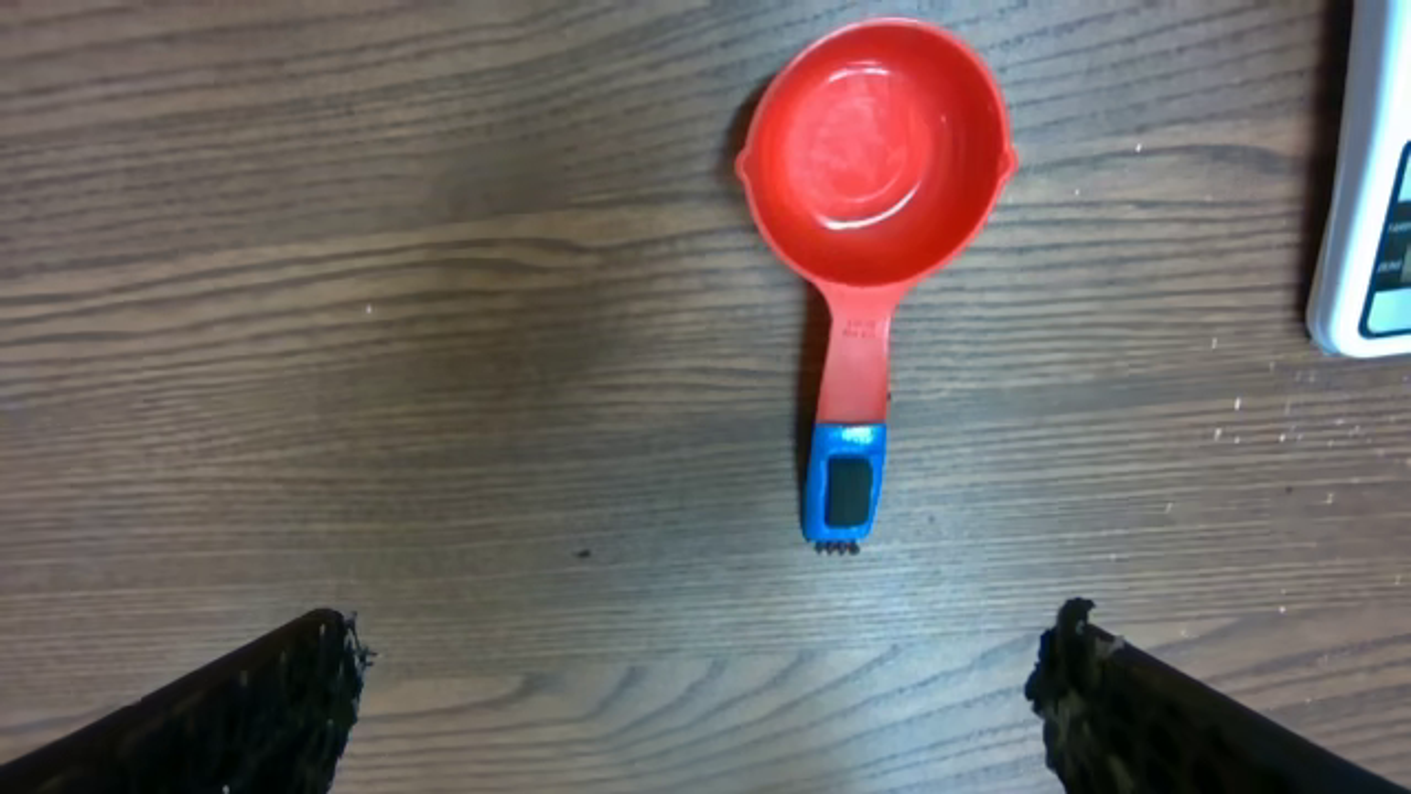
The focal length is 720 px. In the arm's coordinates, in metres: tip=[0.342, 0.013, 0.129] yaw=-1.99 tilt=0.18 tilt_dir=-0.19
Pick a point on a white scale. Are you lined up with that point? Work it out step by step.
White scale: pixel (1359, 301)
Spot straight below the gripper: (723, 384)
Error right in the image: about 0.174 m
Error up in the image: about 0.033 m
Image right, in the arm's axes = (cos(yaw), sin(yaw)) = (cos(-1.99), sin(-1.99)) = (-0.407, -0.913)
Image up, in the arm's axes = (-sin(yaw), cos(yaw)) = (0.913, -0.407)
Move = error right * image right + error up * image up = 0.174 * (-0.407, -0.913) + 0.033 * (0.913, -0.407) = (-0.041, -0.172) m
Goal = tip + move = (0.342, 0.013) + (-0.041, -0.172) = (0.301, -0.159) m
Distance to move = sqrt((-0.041)^2 + (-0.172)^2) = 0.177 m
Lined up (within 0.02 m)? 0.177 >= 0.02, so no
